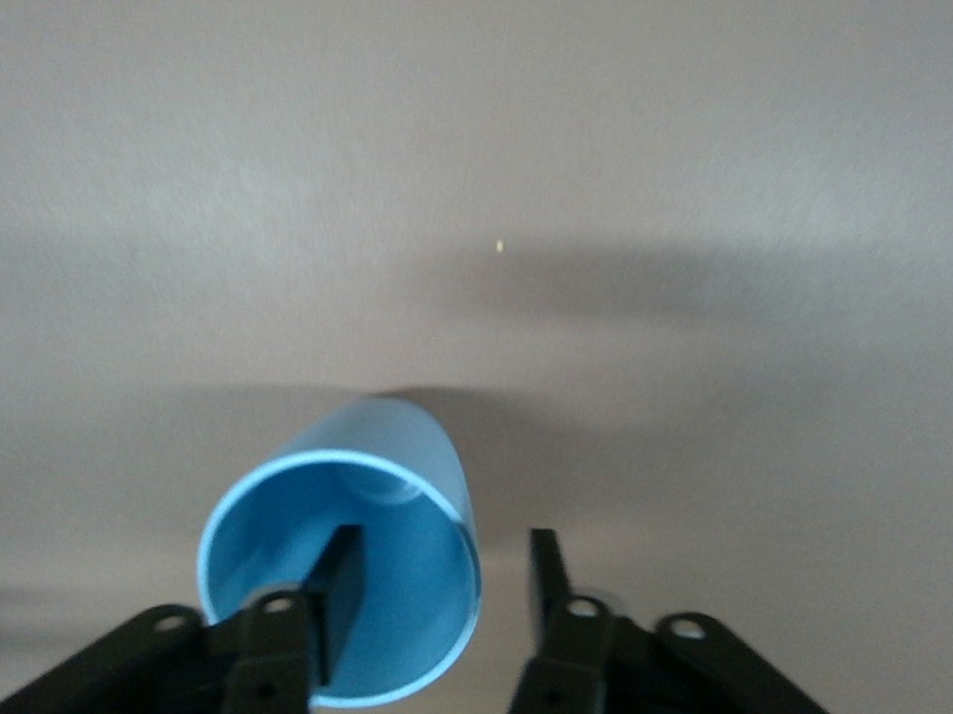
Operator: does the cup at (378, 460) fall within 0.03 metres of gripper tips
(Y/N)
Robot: N.
